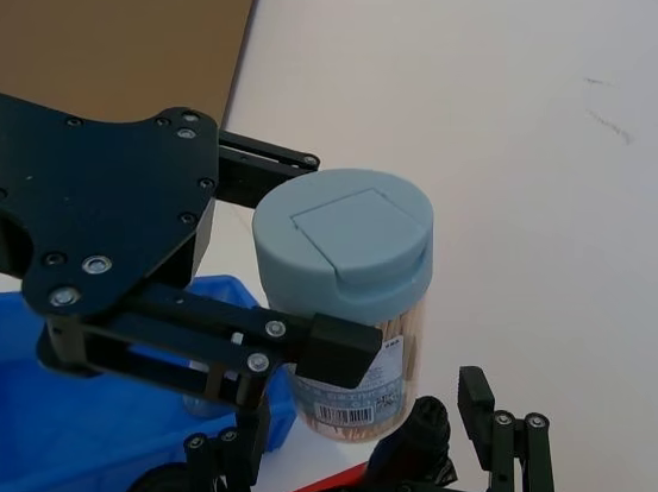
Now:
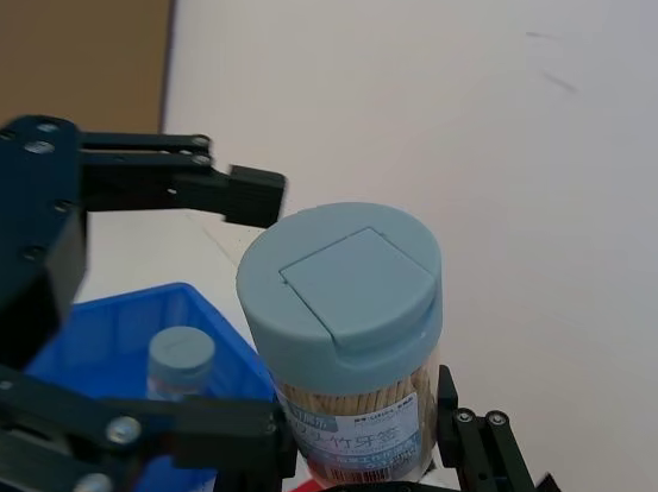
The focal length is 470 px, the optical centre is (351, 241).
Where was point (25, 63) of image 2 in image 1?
[113, 57]
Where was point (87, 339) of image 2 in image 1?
hidden
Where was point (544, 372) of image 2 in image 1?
[572, 406]
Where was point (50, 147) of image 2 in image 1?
[193, 135]
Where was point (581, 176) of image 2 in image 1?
[631, 219]
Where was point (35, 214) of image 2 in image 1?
[184, 190]
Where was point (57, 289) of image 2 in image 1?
[195, 250]
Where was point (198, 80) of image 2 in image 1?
[265, 87]
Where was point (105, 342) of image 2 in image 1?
hidden
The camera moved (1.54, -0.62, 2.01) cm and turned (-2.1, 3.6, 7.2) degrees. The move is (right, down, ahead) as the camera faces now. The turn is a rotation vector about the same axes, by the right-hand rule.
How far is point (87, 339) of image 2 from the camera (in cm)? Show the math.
In image 1: hidden, so can't triangulate
Depth ≈ 41.3 cm
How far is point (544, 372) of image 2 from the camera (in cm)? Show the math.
In image 1: (572, 406)
Lens distortion: small
With the camera's turn undone = (572, 406) rotated by (2.1, -3.6, -7.2) degrees = (552, 357)
Parallax in y = 357 - 372 = -15 px
Pixels from centre = 357 - 241 = 116 px
Depth = (focal length * move down - pixels from centre * move ahead) / parallax = (470 * (-0.62) - 116 * 2.01) / (-15) = (-291.4 - 233.16) / (-15) = -524.56 / (-15) = 35.0 cm
